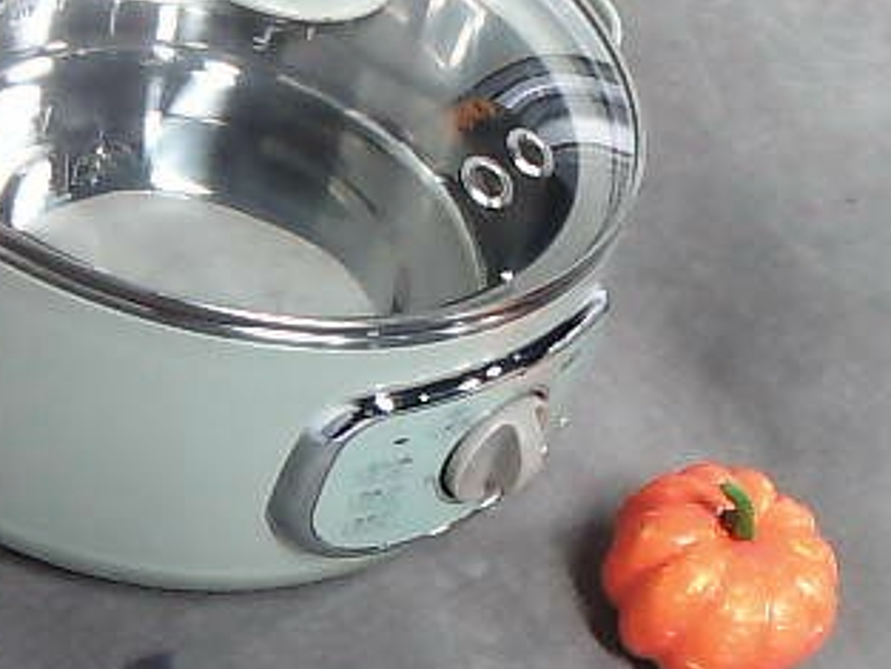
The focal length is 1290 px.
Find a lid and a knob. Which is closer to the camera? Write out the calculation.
Lid: pixel (180, 44), depth ≈ 45.7 cm
Knob: pixel (496, 456), depth ≈ 38.3 cm
Depths: 38.3 < 45.7
Closer: knob
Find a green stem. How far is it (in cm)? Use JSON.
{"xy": [738, 519], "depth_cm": 44.3}
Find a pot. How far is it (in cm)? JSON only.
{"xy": [206, 157], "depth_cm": 49.5}
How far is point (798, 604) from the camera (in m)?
0.443
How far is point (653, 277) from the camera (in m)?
0.595
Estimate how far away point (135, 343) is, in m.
0.309
